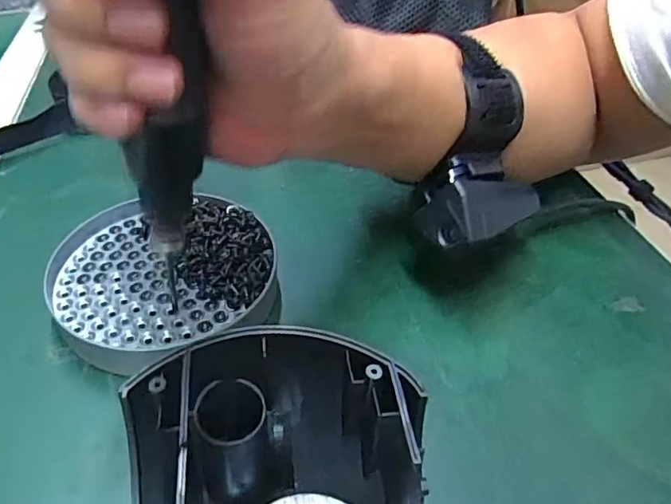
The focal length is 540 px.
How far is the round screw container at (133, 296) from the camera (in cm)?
28.0
